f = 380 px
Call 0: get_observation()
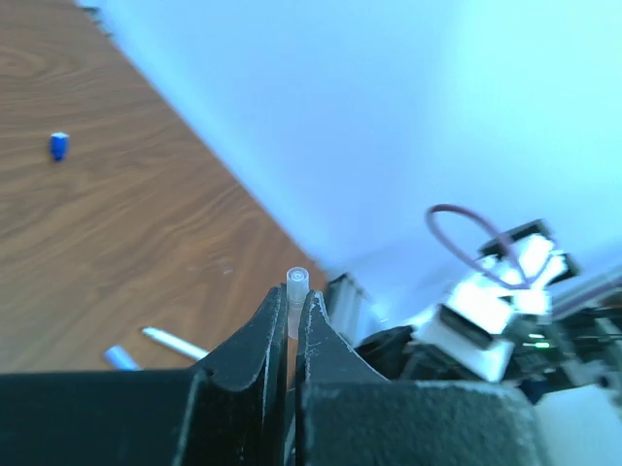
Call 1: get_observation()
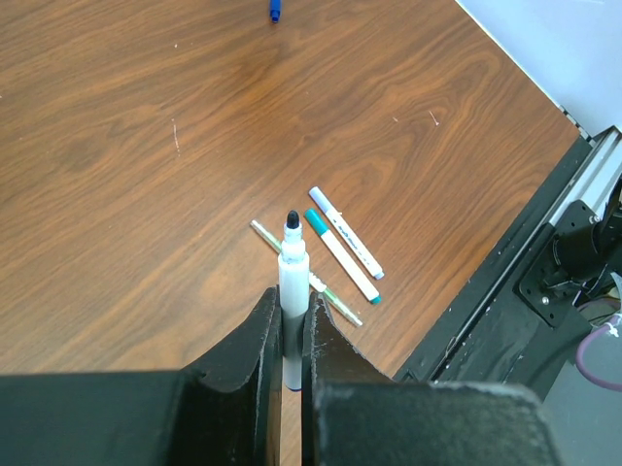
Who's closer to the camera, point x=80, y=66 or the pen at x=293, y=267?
The pen at x=293, y=267 is closer to the camera.

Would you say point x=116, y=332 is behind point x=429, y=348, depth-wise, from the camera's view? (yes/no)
no

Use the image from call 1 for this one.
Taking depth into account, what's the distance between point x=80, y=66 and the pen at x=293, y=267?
Approximately 16.3 in.

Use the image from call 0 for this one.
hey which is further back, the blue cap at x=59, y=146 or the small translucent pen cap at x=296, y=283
My answer is the blue cap.

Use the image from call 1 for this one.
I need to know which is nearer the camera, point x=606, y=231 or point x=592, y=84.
That would be point x=606, y=231.

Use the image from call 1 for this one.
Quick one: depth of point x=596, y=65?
Close to 23.3 in.

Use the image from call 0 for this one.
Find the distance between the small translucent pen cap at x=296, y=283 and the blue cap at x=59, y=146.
It's about 17.6 in.

